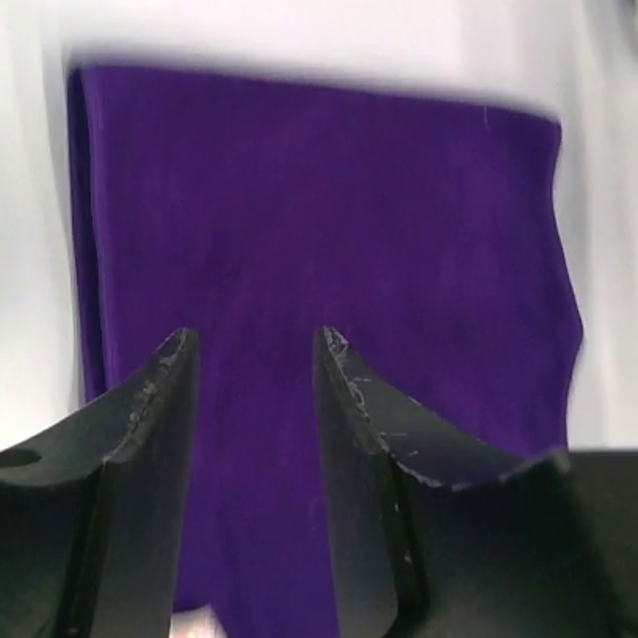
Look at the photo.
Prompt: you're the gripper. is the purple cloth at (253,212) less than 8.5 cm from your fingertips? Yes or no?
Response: no

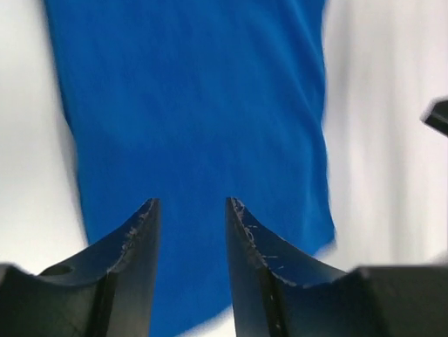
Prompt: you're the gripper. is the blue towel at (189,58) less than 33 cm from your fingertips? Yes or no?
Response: yes

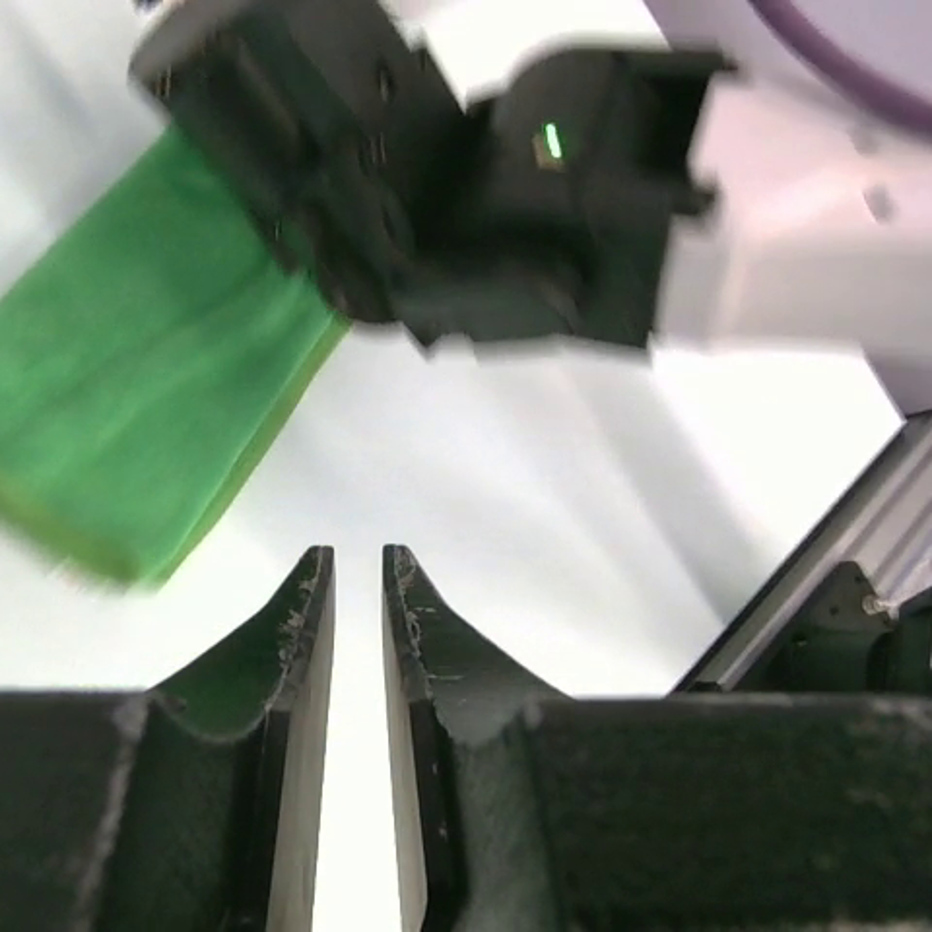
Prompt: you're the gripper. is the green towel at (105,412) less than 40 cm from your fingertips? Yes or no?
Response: yes

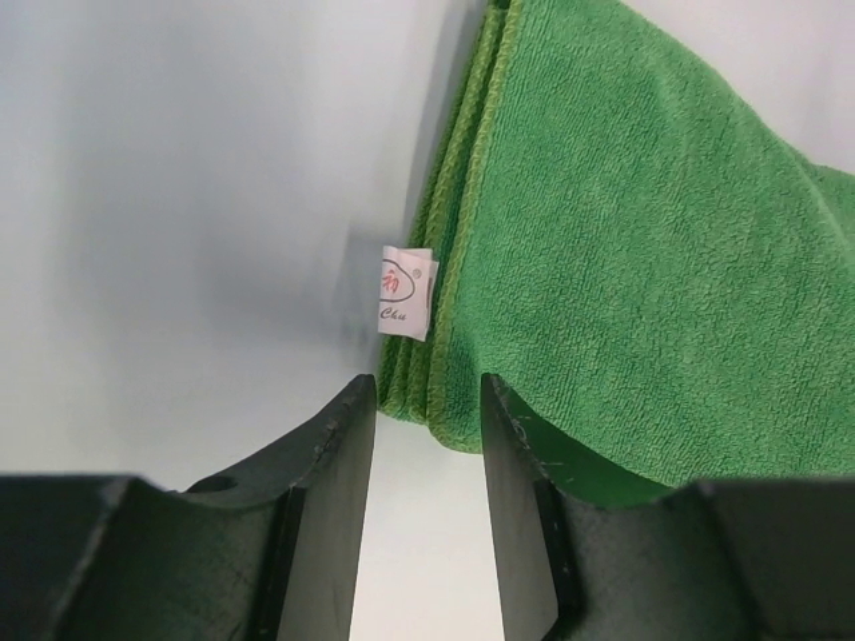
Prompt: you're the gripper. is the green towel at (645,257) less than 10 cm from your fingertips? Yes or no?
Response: yes

